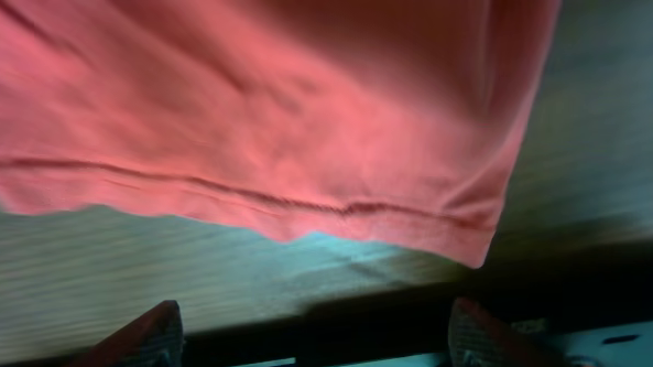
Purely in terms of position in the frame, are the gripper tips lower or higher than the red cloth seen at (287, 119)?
Lower.

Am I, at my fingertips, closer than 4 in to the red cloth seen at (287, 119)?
Yes.

